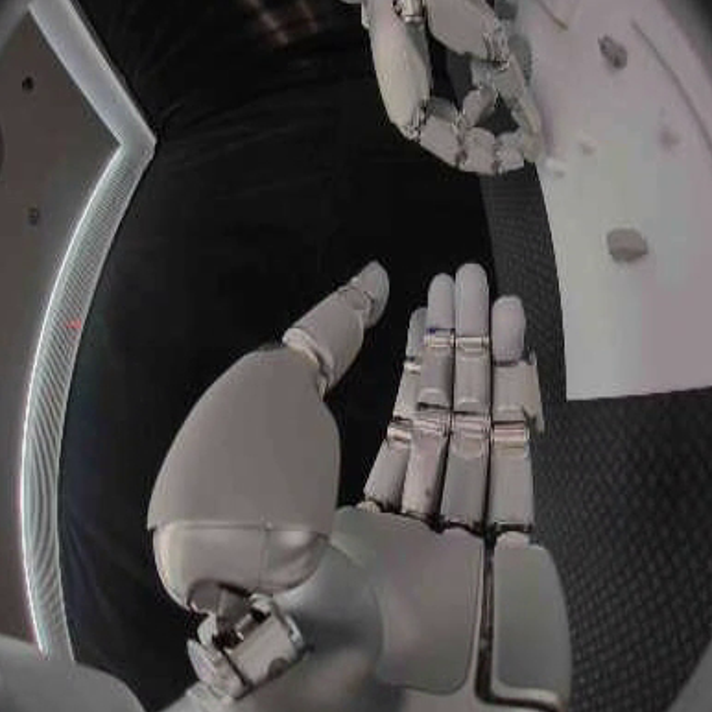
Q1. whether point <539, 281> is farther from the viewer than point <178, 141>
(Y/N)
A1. N

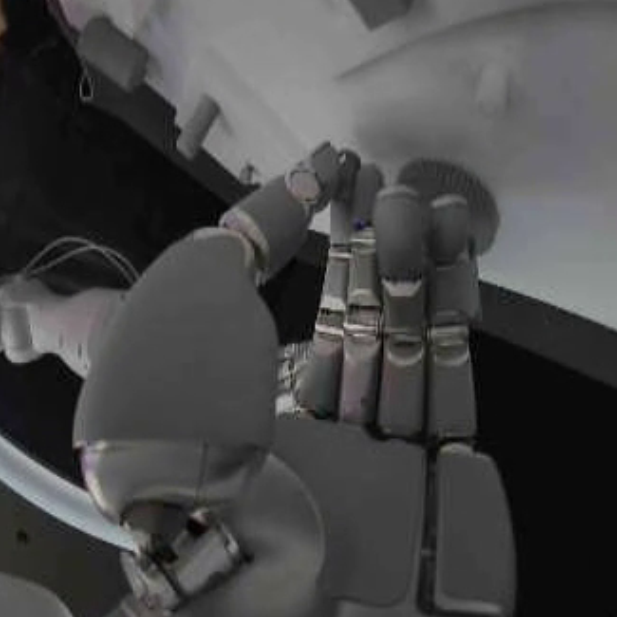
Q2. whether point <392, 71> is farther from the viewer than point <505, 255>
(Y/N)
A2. N

